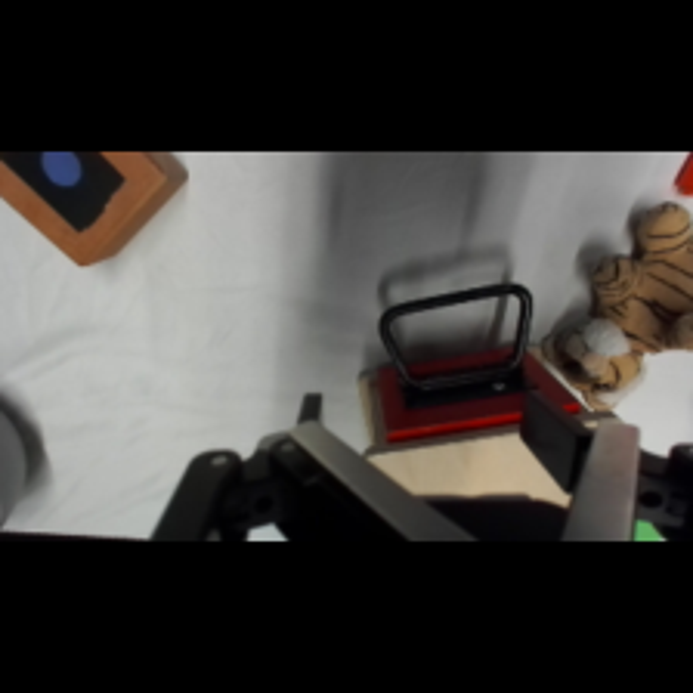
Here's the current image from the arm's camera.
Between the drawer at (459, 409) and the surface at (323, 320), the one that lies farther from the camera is the surface at (323, 320).
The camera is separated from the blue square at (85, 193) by 23.2 centimetres.
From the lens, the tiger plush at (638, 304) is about 26.6 centimetres away.
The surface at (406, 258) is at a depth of 28.7 centimetres.
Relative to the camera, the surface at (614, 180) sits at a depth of 26.6 centimetres.
